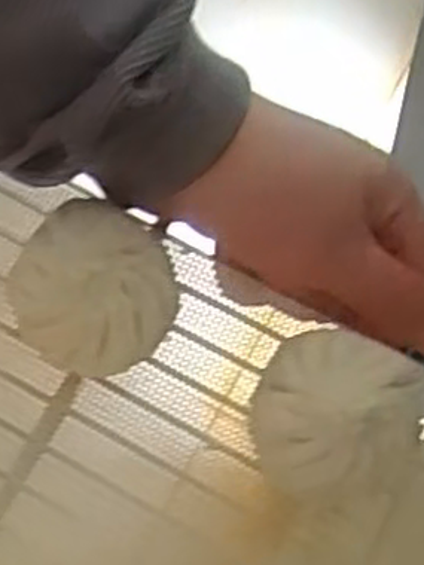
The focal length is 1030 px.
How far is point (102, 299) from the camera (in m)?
0.31
